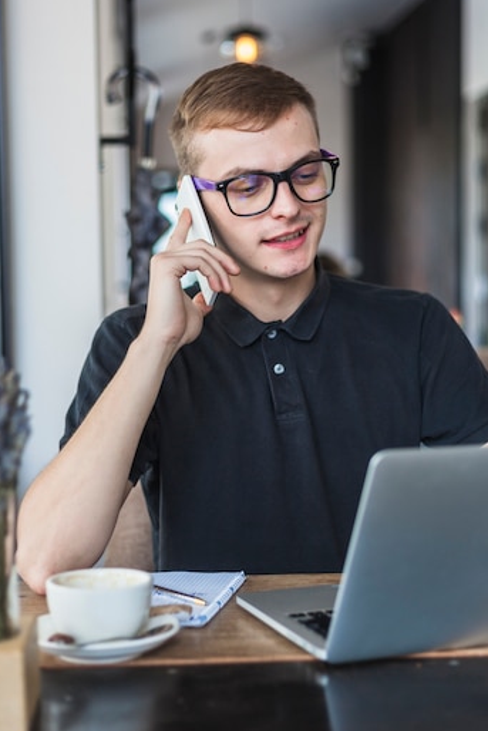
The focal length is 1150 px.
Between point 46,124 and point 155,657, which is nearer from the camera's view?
point 155,657

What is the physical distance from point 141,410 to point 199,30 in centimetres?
850

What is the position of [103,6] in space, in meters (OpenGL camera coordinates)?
(-0.60, 1.52, -4.84)

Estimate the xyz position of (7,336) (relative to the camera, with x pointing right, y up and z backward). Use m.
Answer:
(-0.51, 0.06, -2.47)

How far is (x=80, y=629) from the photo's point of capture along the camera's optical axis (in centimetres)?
110

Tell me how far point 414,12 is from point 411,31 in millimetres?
171

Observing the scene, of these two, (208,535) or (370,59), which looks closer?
(208,535)

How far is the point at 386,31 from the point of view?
11.3 m

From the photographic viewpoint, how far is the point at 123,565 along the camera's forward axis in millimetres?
1874

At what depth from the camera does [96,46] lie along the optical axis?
7.91 ft

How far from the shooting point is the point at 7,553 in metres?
0.97

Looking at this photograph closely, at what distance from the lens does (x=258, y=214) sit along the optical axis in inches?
64.9

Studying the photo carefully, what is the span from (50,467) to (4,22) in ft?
4.32

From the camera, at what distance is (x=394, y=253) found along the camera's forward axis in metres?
11.1

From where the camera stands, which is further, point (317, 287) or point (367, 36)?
point (367, 36)

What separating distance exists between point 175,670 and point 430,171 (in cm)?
851

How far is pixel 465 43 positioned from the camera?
26.5 ft

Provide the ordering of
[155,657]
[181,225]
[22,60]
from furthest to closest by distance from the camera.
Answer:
1. [22,60]
2. [181,225]
3. [155,657]

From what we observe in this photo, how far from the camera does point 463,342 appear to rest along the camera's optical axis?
72.4 inches

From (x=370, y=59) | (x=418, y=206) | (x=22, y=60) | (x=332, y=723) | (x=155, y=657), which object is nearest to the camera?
(x=332, y=723)

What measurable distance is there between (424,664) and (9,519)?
16.4 inches

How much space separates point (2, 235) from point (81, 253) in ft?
0.56

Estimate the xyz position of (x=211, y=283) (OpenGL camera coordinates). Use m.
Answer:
(-0.04, 0.11, -1.56)
